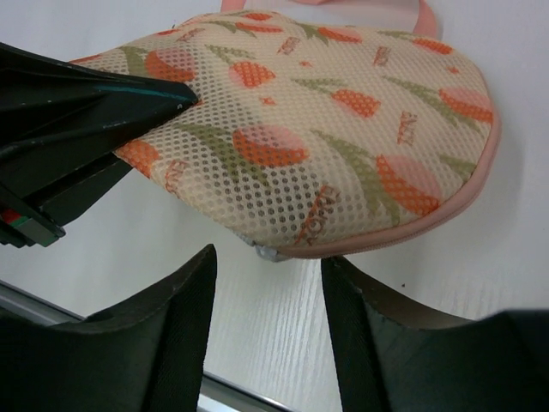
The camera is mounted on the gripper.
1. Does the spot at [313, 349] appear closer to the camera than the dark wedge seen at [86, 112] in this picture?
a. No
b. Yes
a
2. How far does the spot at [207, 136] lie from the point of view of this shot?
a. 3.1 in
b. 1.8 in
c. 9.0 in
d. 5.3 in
d
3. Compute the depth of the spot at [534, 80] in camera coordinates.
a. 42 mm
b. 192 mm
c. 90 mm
b
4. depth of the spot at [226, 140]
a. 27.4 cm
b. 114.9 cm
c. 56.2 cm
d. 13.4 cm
d
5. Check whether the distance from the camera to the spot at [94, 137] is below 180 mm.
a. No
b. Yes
b
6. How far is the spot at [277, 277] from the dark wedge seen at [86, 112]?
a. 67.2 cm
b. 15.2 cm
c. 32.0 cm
b
